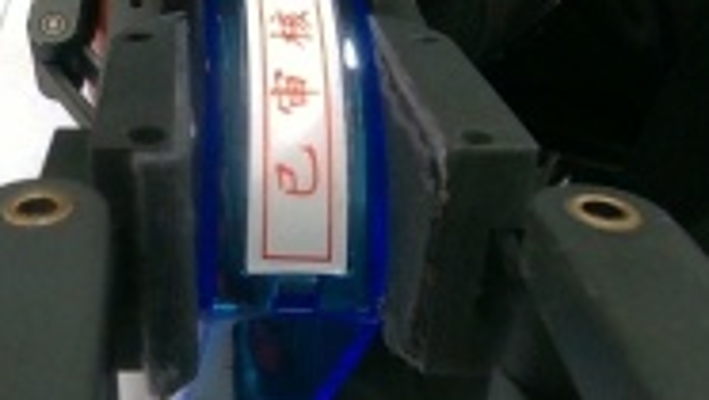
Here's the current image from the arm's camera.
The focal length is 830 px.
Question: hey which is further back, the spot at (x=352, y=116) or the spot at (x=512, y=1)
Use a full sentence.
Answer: Out of the spot at (x=352, y=116) and the spot at (x=512, y=1), the one further from the camera is the spot at (x=512, y=1).

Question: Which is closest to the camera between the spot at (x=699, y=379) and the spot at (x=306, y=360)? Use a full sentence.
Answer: Of the two, the spot at (x=699, y=379) and the spot at (x=306, y=360), the one nearest the camera is the spot at (x=699, y=379).

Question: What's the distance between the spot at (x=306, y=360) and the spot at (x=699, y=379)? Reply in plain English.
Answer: Straight-line distance, the spot at (x=306, y=360) to the spot at (x=699, y=379): 57 mm.

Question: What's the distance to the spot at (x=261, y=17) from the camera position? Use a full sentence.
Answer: The spot at (x=261, y=17) lies at roughly 104 mm from the camera.

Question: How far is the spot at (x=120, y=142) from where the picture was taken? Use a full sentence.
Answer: The spot at (x=120, y=142) is at a depth of 82 mm.

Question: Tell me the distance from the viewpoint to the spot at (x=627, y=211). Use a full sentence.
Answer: Seen from the camera, the spot at (x=627, y=211) lies at a depth of 85 mm.

